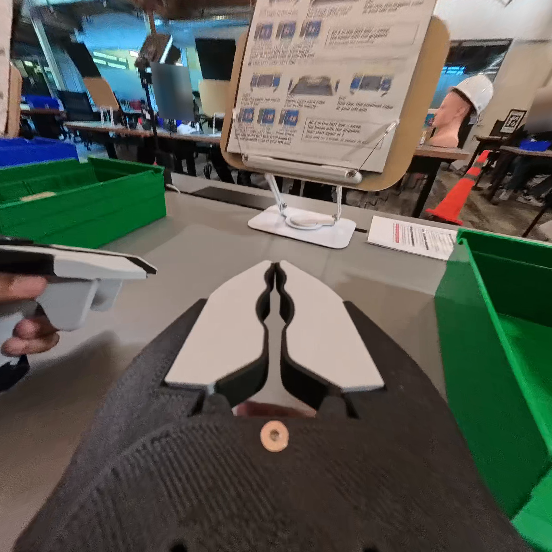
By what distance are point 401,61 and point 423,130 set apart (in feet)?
5.480

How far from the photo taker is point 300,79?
0.379 meters

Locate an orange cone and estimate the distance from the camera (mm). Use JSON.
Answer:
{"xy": [457, 194], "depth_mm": 2477}

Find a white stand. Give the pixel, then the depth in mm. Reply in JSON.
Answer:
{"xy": [301, 224], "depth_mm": 516}

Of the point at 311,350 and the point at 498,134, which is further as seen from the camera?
the point at 498,134

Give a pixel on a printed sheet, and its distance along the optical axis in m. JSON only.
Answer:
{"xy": [412, 237], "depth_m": 0.517}

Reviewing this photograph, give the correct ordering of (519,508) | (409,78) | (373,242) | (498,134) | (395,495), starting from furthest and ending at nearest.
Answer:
(498,134) > (373,242) > (409,78) > (519,508) > (395,495)

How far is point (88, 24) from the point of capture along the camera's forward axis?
4.895 metres

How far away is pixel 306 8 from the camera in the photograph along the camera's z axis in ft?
1.219

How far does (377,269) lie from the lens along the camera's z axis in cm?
40.3

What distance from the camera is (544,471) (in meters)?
0.101

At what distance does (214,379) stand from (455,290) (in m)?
0.292

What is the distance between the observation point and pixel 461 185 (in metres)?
2.455

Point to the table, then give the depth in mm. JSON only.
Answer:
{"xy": [209, 254], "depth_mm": 414}

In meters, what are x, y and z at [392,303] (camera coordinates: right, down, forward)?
(0.167, 0.039, 0.332)

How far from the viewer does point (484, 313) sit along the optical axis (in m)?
0.179

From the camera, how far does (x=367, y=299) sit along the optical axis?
336 millimetres

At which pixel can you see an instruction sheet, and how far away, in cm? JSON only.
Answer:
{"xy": [322, 77], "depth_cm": 36.7}

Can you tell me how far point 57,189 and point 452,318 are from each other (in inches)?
28.58

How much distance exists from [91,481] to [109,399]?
0.059ft

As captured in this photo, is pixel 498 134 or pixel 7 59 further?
pixel 498 134

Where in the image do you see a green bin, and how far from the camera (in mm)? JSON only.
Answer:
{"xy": [492, 343], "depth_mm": 158}

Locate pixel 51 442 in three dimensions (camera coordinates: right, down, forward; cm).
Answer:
(-17.0, 12.6, 17.5)
